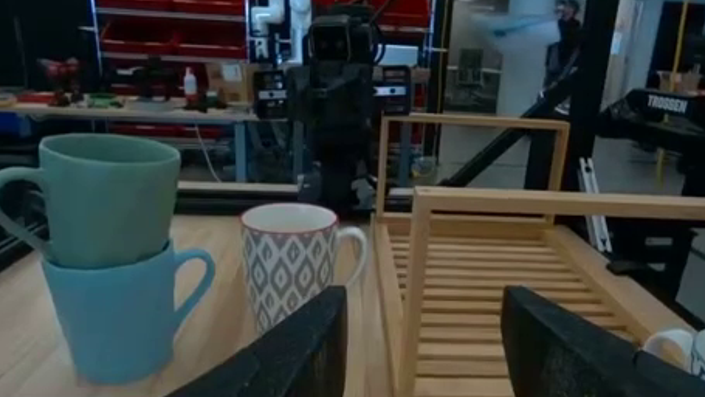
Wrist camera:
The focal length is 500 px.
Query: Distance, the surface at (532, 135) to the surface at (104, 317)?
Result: Approx. 614 mm
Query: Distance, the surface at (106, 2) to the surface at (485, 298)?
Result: Approx. 3312 mm
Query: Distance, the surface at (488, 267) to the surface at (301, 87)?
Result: Approx. 305 mm
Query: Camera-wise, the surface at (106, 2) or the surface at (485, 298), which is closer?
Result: The surface at (485, 298)
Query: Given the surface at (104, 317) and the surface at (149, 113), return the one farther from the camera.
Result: The surface at (149, 113)
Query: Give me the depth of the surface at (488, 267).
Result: Approx. 603 mm
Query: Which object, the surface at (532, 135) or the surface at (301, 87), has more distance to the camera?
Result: The surface at (532, 135)
